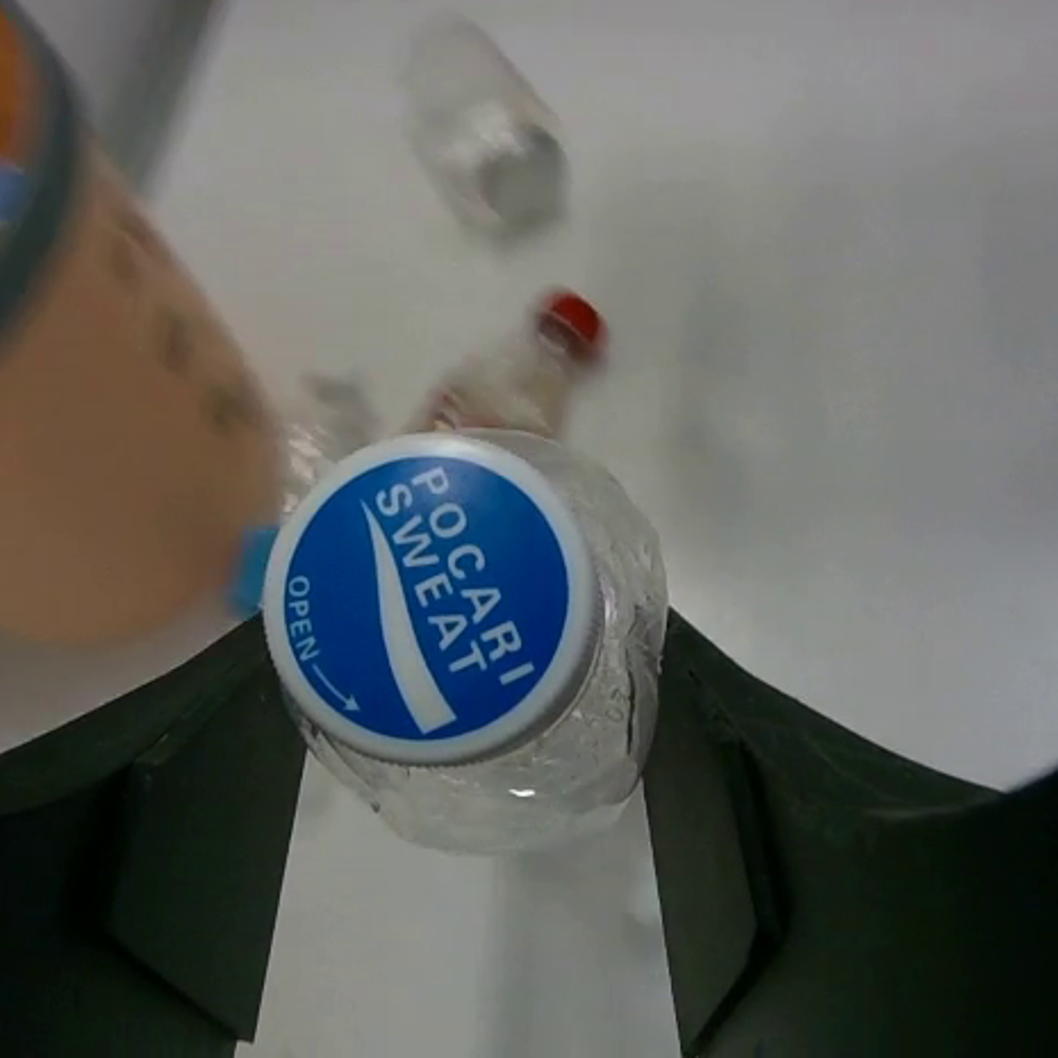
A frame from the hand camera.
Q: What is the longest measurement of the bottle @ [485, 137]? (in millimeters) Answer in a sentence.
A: Measured along its longest side, the bottle @ [485, 137] is about 138 mm.
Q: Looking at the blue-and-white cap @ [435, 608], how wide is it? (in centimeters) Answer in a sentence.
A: The width of the blue-and-white cap @ [435, 608] is 4.0 cm.
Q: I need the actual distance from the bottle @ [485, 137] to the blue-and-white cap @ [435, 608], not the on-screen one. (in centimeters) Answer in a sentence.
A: Measured point to point, the bottle @ [485, 137] and the blue-and-white cap @ [435, 608] are 45.6 cm apart.
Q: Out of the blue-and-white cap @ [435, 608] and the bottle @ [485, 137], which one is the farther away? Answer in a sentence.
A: Ranking the blue-and-white cap @ [435, 608] and the bottle @ [485, 137] by depth, the farther comes out as the bottle.
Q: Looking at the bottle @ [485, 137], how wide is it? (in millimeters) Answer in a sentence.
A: The breadth of the bottle @ [485, 137] is about 77 mm.
